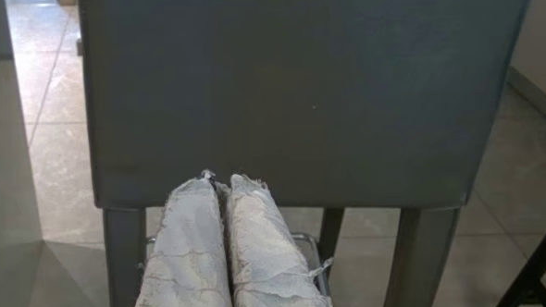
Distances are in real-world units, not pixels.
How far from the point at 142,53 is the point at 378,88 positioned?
0.209 meters

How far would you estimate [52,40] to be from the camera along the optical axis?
2.284m

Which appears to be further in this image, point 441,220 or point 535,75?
point 535,75

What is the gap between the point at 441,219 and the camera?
65.6cm

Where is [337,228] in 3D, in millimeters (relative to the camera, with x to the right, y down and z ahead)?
(114, 142, 1143)

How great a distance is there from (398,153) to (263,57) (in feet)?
0.543

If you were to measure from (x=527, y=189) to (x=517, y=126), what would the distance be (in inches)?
14.04

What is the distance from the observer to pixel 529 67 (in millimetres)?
2081

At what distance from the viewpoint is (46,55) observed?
2.167 meters

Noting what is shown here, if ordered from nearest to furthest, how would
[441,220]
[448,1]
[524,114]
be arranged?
[448,1] < [441,220] < [524,114]

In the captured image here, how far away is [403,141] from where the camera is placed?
593 millimetres

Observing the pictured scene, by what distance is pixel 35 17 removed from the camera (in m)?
2.473

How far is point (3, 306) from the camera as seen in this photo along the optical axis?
3.008 feet

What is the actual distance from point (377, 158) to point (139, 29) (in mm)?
254

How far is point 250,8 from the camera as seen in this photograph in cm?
50.4

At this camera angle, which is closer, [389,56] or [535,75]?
[389,56]

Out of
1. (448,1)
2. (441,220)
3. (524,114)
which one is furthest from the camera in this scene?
(524,114)

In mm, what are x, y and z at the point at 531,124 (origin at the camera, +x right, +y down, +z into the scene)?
(769, -78, 2006)

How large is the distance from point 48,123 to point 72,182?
0.339 m

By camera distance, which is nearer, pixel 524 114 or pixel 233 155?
pixel 233 155

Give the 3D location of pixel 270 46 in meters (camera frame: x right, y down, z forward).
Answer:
(-0.005, -0.088, 0.523)

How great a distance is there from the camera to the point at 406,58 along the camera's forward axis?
1.807 feet

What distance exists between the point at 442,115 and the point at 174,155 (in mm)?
246
